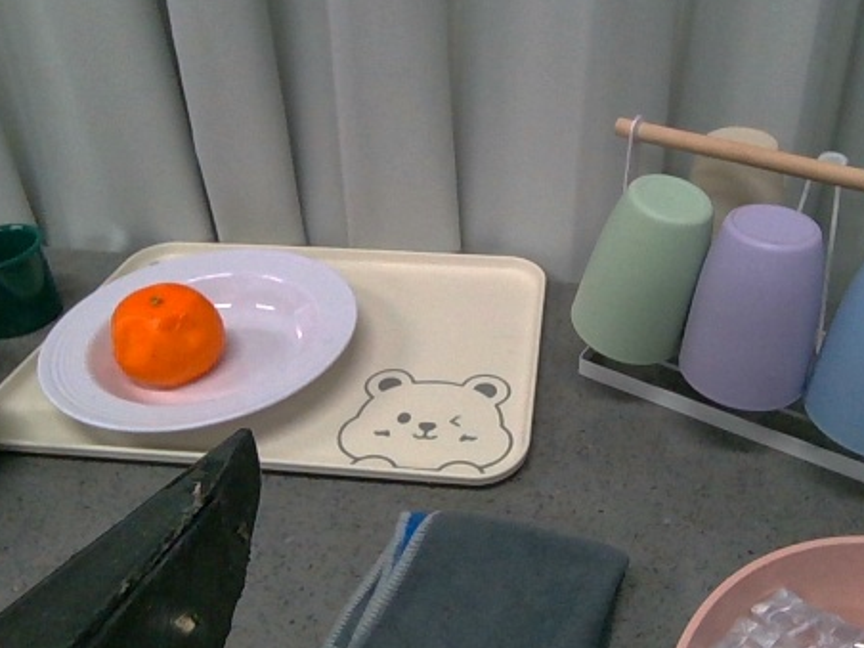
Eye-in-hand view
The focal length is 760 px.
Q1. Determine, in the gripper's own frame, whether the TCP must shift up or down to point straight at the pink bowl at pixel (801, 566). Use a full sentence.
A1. In the tool frame, the vertical direction toward the pink bowl at pixel (801, 566) is down.

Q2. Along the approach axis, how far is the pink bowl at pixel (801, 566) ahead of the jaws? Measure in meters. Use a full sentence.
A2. Measured along the approach axis, the fingertips are short of the pink bowl at pixel (801, 566) by 0.129 m.

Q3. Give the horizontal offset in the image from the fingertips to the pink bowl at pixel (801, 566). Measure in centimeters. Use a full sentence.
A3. The TCP must translate sideways to align with the pink bowl at pixel (801, 566), by 11.5 cm right.

